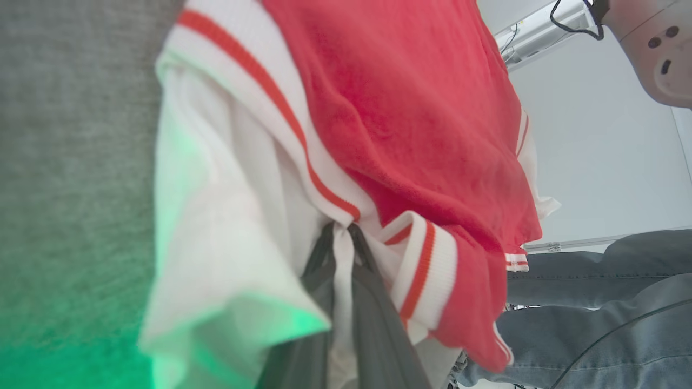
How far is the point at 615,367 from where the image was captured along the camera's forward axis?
40.7cm

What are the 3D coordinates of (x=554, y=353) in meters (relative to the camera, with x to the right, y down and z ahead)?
(0.383, 0.299, 0.459)

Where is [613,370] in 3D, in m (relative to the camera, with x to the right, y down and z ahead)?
(0.449, 0.304, 0.407)

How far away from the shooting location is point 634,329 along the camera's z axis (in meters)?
0.423

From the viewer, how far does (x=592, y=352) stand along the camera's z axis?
17.01 inches

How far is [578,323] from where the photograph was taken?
0.468 metres

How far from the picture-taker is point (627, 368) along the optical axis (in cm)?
39.8

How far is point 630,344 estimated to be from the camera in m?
0.410

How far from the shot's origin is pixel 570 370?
1.433ft

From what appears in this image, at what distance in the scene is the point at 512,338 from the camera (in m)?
0.503

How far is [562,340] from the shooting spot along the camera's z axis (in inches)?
18.28
